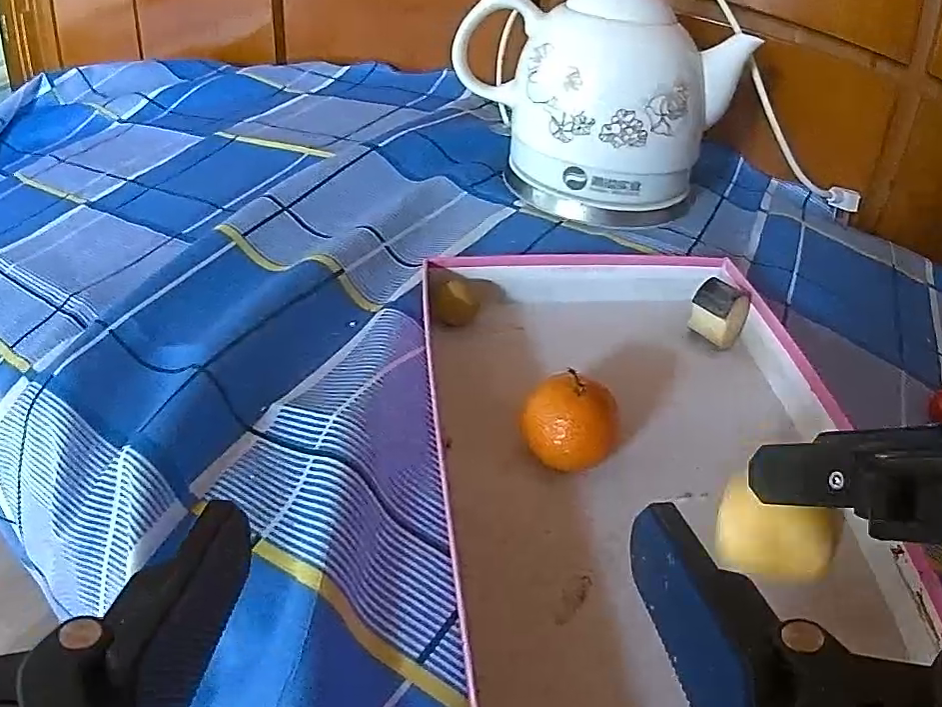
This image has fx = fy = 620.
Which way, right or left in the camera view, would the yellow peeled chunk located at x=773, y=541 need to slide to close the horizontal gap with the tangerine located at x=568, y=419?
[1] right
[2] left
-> [2] left
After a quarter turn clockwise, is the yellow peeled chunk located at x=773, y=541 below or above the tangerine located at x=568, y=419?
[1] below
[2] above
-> [1] below
